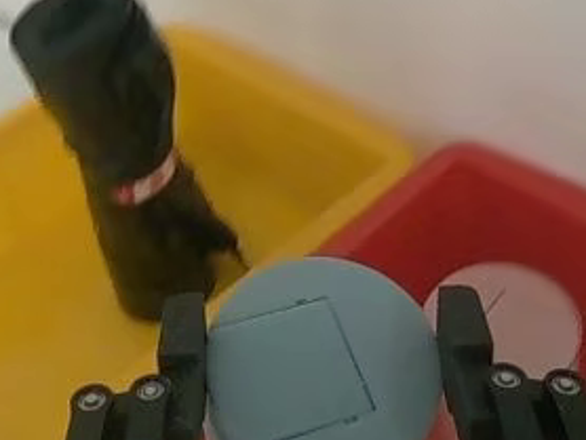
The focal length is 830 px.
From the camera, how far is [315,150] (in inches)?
15.15

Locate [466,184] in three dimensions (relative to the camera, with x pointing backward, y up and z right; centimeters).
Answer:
(-34.4, 1.5, 7.2)

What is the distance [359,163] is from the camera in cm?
36.5

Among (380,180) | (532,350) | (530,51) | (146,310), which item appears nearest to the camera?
(532,350)

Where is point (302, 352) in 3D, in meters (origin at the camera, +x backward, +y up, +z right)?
(-0.163, -0.025, 0.002)

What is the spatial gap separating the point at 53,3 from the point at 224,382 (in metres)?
0.18

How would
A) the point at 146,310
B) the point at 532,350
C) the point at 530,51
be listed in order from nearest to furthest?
the point at 532,350 → the point at 530,51 → the point at 146,310

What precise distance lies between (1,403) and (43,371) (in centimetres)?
2.1

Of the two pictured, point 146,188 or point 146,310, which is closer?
point 146,188

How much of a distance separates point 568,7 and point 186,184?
6.37 inches

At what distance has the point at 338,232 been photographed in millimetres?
321

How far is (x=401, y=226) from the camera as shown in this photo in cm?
33.2

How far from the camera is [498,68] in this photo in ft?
1.07

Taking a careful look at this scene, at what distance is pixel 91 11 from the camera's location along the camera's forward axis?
0.916ft

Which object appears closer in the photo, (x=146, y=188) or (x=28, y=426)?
(x=146, y=188)

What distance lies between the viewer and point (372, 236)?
320 millimetres

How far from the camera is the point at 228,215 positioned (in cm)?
42.8

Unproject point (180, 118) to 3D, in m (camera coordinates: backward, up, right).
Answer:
(-0.453, 0.056, -0.062)

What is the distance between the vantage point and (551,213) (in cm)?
32.3

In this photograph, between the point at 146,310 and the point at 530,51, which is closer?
the point at 530,51

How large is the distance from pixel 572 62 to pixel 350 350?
0.19 metres

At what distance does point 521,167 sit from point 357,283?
0.607 ft

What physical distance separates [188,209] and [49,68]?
0.298 feet
